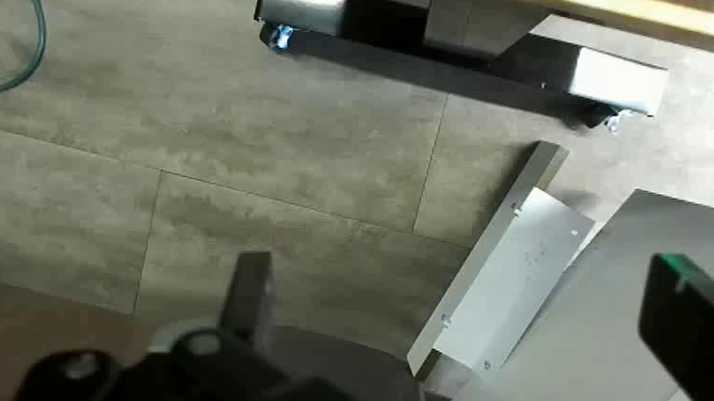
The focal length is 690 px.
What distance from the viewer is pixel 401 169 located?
3.907 feet

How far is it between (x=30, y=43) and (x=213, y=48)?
13.36 inches

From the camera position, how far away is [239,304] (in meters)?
0.129

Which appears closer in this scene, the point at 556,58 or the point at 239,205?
the point at 556,58

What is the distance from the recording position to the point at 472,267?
114.3cm

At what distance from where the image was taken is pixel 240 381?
0.339 feet

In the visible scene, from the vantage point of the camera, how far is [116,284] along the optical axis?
4.132ft

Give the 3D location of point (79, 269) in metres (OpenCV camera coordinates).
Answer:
(-0.517, 0.129, 1.262)

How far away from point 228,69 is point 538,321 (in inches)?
26.08

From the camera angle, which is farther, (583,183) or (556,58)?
(583,183)

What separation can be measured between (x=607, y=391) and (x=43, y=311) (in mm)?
868

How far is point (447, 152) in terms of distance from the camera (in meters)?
1.183

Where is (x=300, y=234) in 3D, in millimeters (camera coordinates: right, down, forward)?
(-102, 61, 1216)

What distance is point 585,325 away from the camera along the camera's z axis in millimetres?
901

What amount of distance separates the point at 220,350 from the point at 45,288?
1298 mm

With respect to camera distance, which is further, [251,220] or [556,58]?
[251,220]

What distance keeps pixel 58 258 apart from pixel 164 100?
1.184 ft

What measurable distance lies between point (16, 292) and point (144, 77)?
44.1 cm

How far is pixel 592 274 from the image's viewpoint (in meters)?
1.000

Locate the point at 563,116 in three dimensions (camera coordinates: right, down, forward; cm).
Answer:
(34.0, -13.9, 116.3)

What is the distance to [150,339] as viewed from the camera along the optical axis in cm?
109.1
